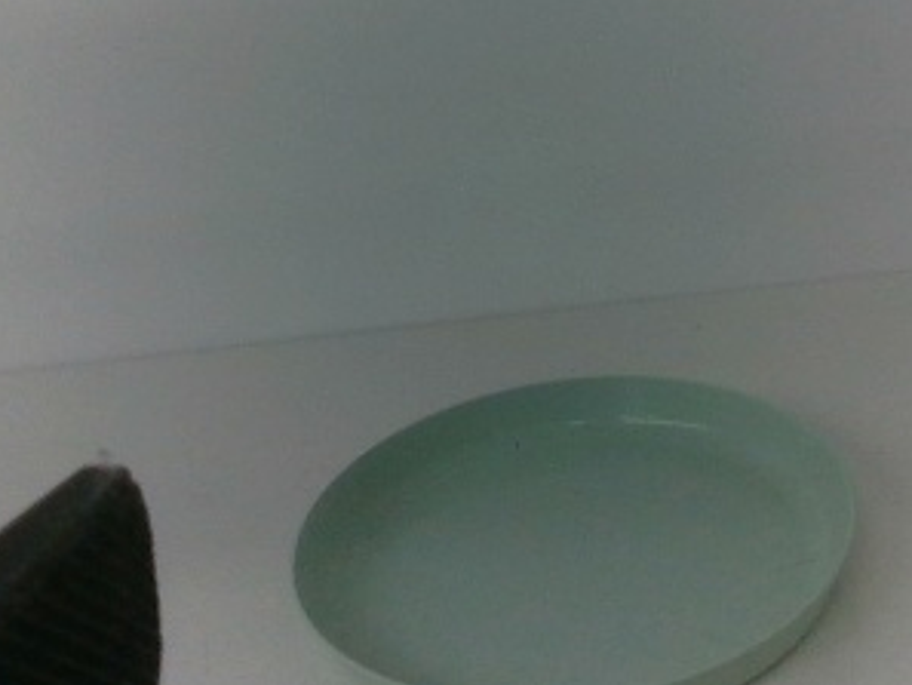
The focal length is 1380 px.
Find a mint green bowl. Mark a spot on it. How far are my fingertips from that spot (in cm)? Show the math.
Where the fingertips would meet: at (565, 584), depth ~ 11.9 cm
Mint green bowl: at (575, 551), depth ~ 47.2 cm
Ahead = object depth - fingertip depth = 47.2 - 11.9 = 35.3 cm
Right of the fingertips ~ 2.5 cm
Down from the fingertips ~ 8.4 cm
Total distance = sqrt(ahead**2 + right**2 + down**2) = sqrt(35.3**2 + 2.5**2 + 8.4**2) = 36.4 cm
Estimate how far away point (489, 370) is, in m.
0.62
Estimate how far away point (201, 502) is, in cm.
54.1
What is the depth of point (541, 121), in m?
0.63
